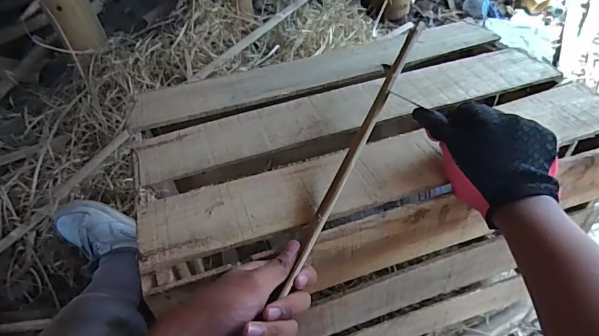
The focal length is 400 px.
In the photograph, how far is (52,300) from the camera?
790 mm

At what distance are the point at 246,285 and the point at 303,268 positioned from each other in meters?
0.059

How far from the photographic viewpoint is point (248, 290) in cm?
31.6

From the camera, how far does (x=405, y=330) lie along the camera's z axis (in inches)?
24.06

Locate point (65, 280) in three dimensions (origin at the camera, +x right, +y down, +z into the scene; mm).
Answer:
(-480, 232, 809)

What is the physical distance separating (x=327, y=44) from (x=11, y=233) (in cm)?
86.6

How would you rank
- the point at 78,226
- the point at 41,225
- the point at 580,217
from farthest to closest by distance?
the point at 41,225 > the point at 78,226 > the point at 580,217

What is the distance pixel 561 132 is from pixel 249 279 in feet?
1.317

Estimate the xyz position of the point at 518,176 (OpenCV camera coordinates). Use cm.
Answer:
(20.7, 0.9, 37.6)

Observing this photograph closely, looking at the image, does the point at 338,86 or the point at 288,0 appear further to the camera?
the point at 288,0

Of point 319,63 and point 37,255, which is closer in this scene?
point 319,63

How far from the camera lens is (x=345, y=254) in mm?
426

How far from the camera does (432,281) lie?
535 millimetres

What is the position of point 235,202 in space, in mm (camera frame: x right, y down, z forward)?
(-68, 38, 429)

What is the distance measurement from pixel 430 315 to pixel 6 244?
851 mm

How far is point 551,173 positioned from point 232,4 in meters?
0.999

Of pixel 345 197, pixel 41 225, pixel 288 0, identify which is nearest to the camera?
pixel 345 197

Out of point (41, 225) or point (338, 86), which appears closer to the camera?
point (338, 86)

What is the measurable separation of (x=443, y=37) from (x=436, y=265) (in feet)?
1.230

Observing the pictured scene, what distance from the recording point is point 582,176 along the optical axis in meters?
0.474

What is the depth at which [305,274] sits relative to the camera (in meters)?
0.350

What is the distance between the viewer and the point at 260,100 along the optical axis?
573 millimetres

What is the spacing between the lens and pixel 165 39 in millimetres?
1049
